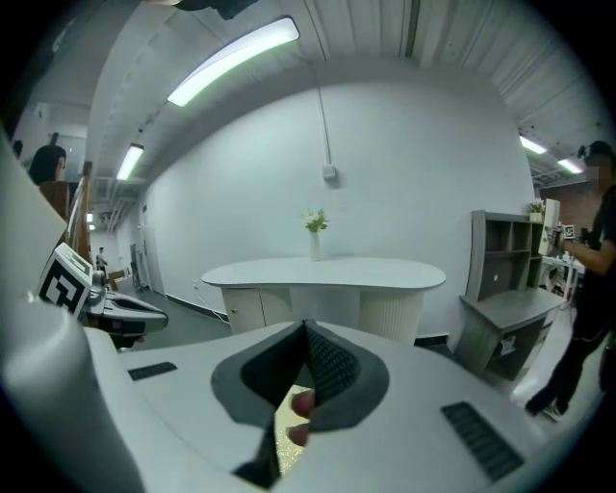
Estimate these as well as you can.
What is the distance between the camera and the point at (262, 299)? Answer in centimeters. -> 62.1
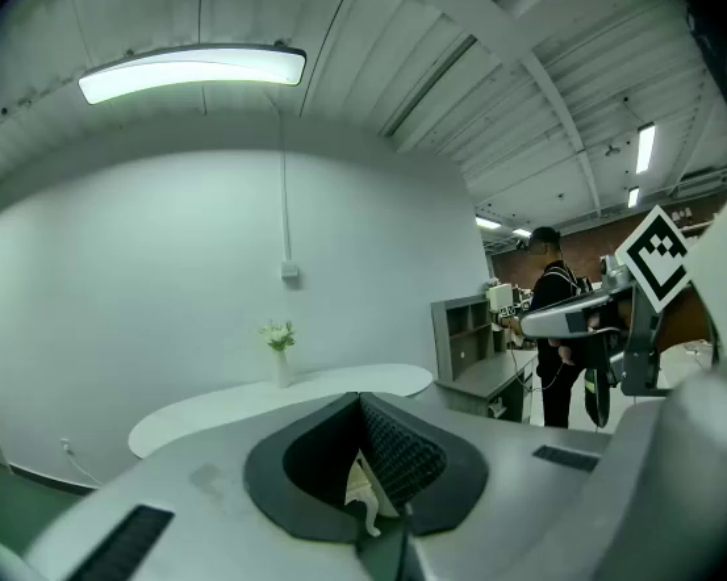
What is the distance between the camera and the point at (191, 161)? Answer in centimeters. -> 80.3
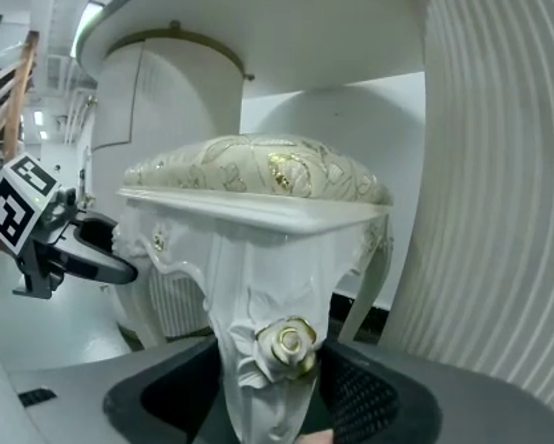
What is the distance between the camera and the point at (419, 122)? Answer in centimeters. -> 42.2
